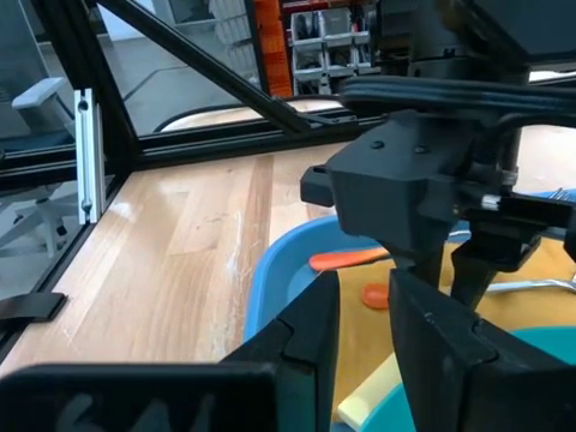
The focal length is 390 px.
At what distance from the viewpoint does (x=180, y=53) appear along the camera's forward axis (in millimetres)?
432

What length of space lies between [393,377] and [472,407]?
16.9cm

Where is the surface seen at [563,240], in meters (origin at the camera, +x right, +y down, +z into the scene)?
(0.117, 0.010, 0.154)

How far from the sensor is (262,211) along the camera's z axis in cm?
38.7

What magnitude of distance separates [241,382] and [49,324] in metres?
0.330

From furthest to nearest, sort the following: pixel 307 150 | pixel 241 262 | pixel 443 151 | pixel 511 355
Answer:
pixel 307 150
pixel 241 262
pixel 443 151
pixel 511 355

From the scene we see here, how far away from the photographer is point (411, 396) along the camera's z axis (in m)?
0.084

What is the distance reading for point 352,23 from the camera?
183.9cm

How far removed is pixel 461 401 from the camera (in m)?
0.059

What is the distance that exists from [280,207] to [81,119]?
0.245 meters

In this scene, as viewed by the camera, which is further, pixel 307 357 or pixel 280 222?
pixel 280 222

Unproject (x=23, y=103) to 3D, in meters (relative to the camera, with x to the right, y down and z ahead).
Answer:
(-0.958, -0.409, 1.502)

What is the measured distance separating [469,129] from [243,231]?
249 millimetres

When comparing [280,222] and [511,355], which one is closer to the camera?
[511,355]

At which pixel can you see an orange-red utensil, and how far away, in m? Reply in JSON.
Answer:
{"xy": [347, 257], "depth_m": 0.292}

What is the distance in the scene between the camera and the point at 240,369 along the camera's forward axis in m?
0.035

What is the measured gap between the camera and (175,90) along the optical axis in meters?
3.425

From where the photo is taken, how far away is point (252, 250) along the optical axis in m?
0.340
